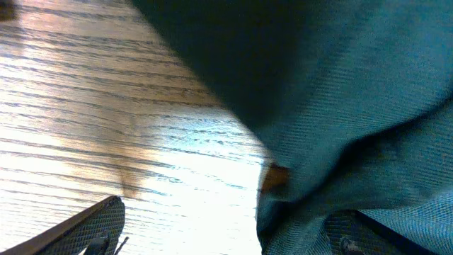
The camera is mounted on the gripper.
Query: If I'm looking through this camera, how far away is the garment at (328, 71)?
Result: Roughly 7.4 centimetres
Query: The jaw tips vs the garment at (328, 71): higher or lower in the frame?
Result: Lower
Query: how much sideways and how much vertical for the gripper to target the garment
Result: 3.3 centimetres right; 5.6 centimetres up
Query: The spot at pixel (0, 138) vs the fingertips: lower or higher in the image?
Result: Higher
